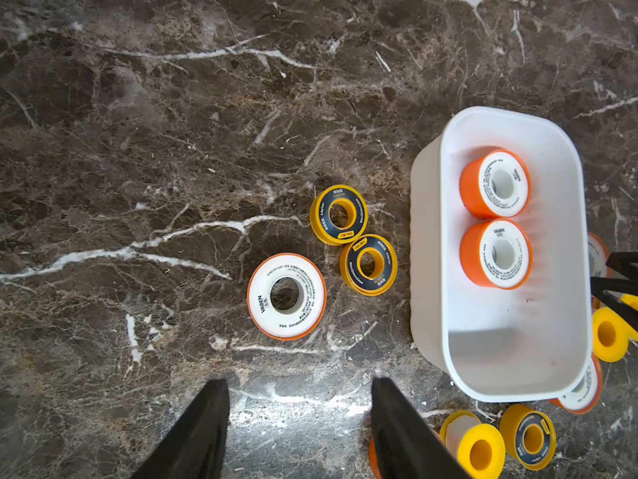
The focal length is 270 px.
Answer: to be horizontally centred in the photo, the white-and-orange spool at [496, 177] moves left.
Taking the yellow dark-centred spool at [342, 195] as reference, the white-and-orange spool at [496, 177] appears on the right side in the photo.
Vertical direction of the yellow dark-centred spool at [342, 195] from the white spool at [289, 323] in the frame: up
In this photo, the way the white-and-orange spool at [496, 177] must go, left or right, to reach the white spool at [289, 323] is left.
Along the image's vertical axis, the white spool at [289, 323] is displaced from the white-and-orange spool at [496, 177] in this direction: down.
